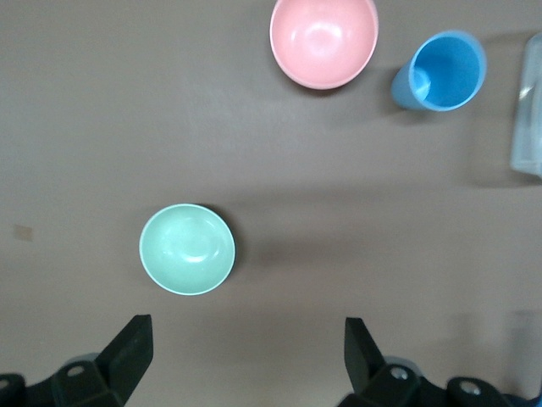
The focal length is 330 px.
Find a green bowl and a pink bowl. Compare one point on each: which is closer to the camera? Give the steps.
Green bowl: pixel (187, 249), depth: about 51.8 cm
Pink bowl: pixel (323, 41), depth: about 45.6 cm
Compare the depths: 45.6 < 51.8
Closer: pink bowl
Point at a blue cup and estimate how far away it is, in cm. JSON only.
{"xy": [443, 71], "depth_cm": 43.4}
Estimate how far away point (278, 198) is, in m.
0.51
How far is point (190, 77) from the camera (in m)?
0.48
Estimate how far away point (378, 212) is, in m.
0.51
